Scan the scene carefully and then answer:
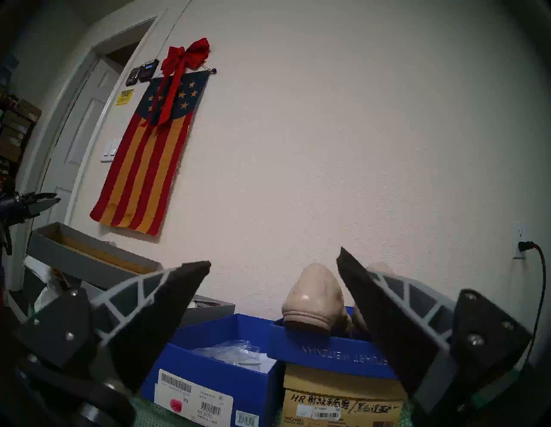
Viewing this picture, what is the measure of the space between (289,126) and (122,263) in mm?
631

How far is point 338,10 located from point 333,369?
4.077 feet

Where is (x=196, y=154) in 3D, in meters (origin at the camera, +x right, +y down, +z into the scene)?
(-0.271, -0.199, 0.737)

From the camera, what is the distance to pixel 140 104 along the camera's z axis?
2.843 feet

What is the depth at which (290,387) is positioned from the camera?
0.213 m

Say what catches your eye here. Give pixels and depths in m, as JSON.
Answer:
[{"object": "flats", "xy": [312, 298], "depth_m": 0.195}, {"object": "open blue shoe box", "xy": [208, 369], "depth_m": 0.205}]

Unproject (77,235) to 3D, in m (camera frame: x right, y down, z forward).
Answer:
(-0.464, 0.063, 0.428)

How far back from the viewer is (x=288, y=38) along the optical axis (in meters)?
0.791

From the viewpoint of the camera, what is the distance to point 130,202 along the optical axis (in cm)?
74.5

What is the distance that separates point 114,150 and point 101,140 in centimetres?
15.7

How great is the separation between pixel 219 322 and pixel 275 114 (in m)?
0.645

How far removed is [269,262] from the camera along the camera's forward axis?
0.591 metres

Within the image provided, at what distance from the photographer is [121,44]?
4.382ft

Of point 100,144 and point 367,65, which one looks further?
point 100,144

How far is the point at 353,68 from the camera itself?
27.23 inches

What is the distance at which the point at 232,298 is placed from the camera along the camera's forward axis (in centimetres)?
58.5

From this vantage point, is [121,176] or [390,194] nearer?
[390,194]

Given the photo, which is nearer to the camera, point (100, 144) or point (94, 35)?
point (100, 144)
